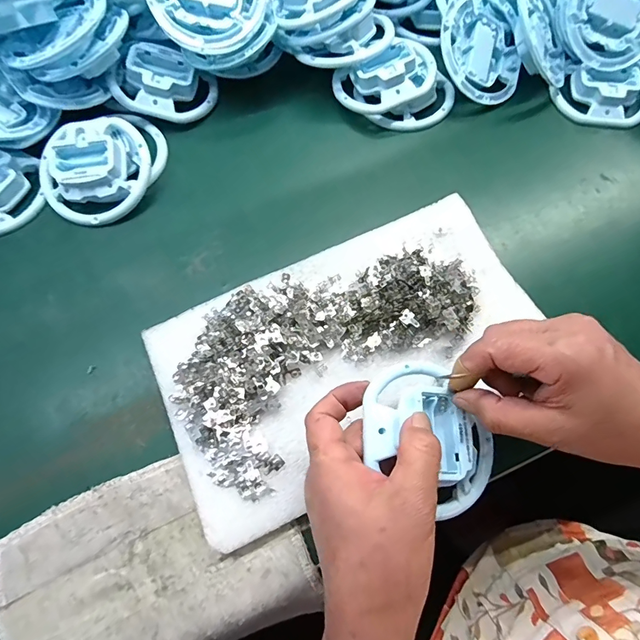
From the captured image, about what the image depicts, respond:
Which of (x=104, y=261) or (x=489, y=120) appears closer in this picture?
(x=104, y=261)

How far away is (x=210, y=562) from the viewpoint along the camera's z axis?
10.93 inches

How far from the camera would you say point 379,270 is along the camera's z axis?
0.355 metres

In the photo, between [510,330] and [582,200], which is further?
[582,200]

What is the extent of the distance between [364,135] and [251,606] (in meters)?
0.432

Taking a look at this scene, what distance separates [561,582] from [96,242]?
19.94 inches

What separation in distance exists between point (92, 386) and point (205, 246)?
0.153 m

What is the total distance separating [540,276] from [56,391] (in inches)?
16.57

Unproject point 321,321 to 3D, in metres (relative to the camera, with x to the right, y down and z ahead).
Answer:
(0.003, 0.002, 0.334)

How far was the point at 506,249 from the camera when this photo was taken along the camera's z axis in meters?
0.370

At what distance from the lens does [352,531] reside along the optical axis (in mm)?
200

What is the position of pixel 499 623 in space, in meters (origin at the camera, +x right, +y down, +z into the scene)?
(0.146, 0.246, 0.306)

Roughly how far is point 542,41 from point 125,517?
60.5 cm

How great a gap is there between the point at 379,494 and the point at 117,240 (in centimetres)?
33.3

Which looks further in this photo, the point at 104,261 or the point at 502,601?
the point at 104,261

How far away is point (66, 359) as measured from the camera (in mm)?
356

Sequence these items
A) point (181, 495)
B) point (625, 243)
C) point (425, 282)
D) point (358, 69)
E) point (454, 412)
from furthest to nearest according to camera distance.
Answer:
point (358, 69)
point (625, 243)
point (425, 282)
point (181, 495)
point (454, 412)

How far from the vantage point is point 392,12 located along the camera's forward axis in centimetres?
49.8

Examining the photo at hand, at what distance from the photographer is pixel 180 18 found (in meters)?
0.413

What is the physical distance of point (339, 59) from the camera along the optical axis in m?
0.432

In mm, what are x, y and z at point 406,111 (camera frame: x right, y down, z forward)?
(92, -214, 436)

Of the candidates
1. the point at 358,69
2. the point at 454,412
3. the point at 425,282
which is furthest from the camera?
the point at 358,69

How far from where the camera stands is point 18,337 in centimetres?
36.6
